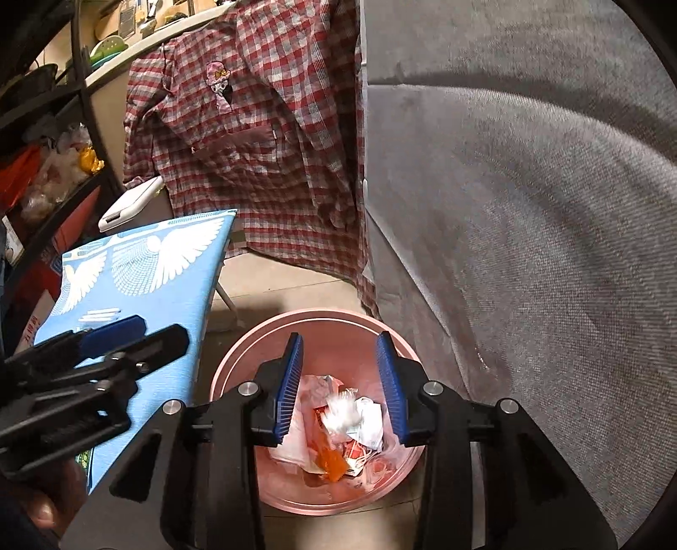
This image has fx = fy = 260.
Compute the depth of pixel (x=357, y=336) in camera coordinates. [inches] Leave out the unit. 13.5
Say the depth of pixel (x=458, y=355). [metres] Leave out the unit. 0.189
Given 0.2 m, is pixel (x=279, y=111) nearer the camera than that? No
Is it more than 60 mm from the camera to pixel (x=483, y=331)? Yes
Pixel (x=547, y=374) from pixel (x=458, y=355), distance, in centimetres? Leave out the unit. 10.8
